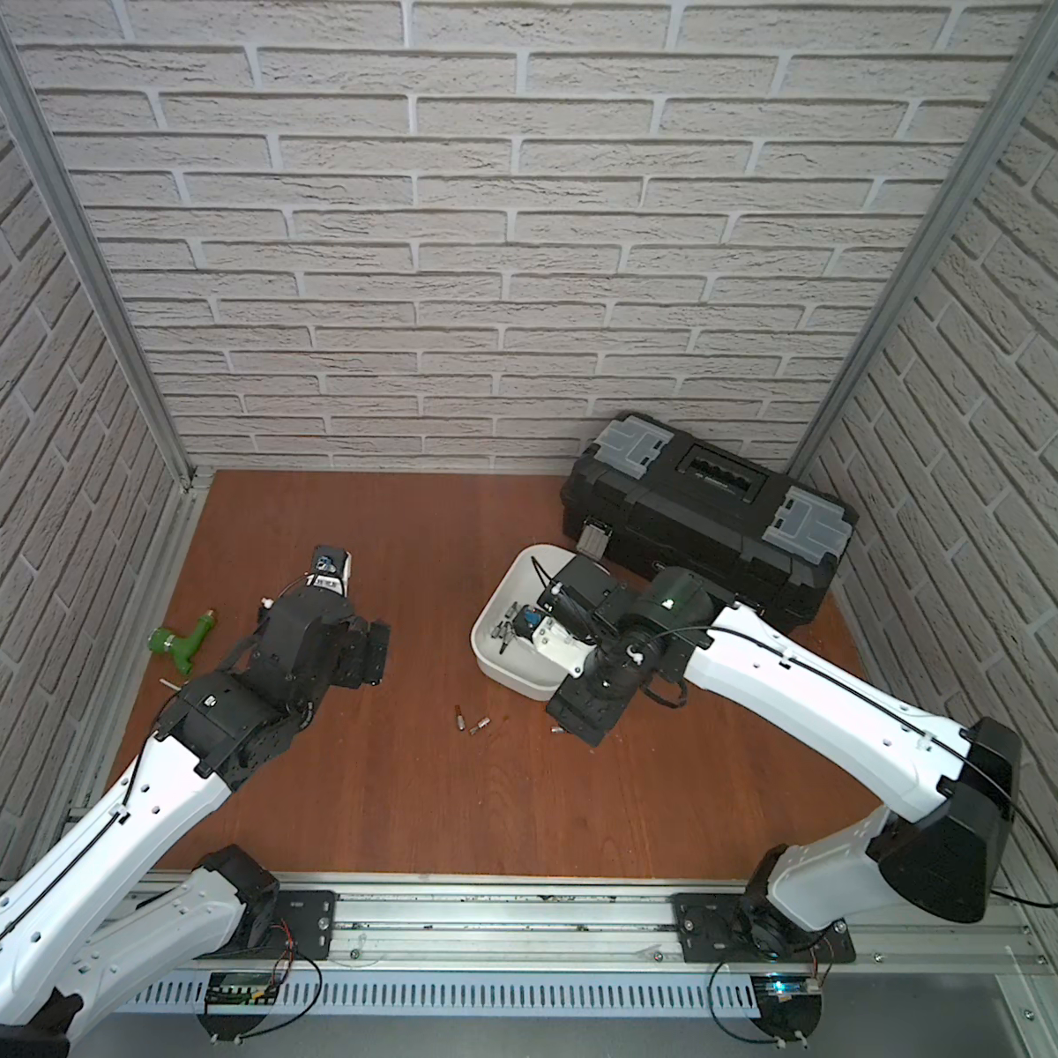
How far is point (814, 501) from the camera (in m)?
0.948
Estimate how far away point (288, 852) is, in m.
0.820
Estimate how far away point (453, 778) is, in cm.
86.9
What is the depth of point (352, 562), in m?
0.678
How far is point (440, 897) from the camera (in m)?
0.785
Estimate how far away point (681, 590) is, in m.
0.545
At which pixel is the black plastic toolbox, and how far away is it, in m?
(783, 543), 0.901 m
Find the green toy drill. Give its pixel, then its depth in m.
(182, 647), 0.971 m
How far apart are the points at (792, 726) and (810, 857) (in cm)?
22.0
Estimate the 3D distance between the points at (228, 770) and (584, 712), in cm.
34.9
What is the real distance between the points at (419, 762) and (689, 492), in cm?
56.2
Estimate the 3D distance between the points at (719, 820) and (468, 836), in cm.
33.0
